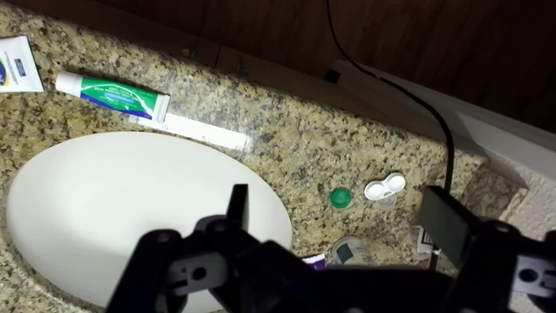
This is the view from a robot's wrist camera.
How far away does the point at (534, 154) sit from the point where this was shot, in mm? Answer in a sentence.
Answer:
The point at (534, 154) sits 412 mm from the camera.
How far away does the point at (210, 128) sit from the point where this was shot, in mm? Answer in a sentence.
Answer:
The point at (210, 128) sits 411 mm from the camera.
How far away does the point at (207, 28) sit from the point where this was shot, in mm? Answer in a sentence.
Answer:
The point at (207, 28) sits 1098 mm from the camera.
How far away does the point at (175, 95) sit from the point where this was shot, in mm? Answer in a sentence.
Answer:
The point at (175, 95) sits 388 mm from the camera.
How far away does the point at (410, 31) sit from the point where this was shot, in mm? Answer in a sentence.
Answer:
The point at (410, 31) sits 1224 mm from the camera.
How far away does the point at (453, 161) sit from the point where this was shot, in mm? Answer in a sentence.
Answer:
The point at (453, 161) sits 435 mm from the camera.
